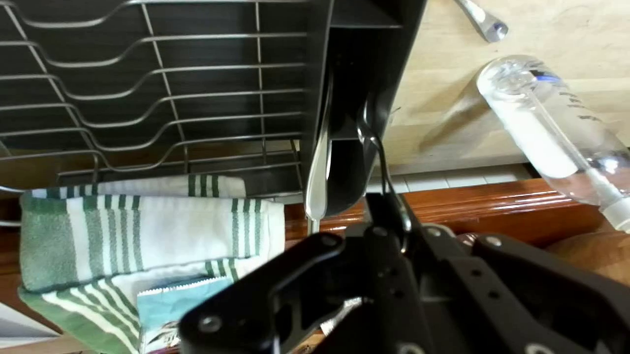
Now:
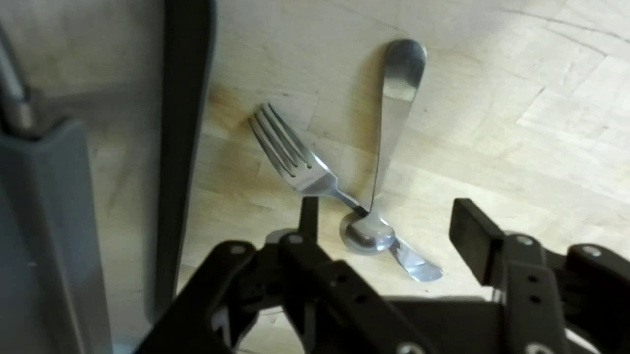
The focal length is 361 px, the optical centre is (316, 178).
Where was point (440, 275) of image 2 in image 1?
[506, 31]
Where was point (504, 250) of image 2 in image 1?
on the gripper
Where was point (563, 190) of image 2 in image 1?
out of view
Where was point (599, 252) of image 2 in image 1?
on the gripper
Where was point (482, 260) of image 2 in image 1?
on the gripper
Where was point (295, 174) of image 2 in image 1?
out of view
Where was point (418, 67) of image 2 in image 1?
out of view
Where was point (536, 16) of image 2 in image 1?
out of view
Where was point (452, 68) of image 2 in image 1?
out of view
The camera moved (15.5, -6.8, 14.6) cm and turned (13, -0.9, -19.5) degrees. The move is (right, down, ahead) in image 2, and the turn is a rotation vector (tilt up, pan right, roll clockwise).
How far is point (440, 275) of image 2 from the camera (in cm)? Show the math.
In image 1: (506, 31)
Lens distortion: small
Without the rotation = (506, 31) rotated by (-13, 0.9, 19.5) degrees = (528, 186)
Parallax in y = 186 - 275 = -89 px
Pixels from centre = 186 - 178 = 8 px
Depth = (focal length * move down - pixels from centre * move ahead) / parallax = (361 * (-6.8) - 8 * 14.6) / (-89) = (-2454.8 - 116.8) / (-89) = -2571.6 / (-89) = 28.9 cm
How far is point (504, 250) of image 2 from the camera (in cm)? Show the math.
In image 1: it moves with the camera, so can't triangulate
Depth by eye: about 11.7 cm
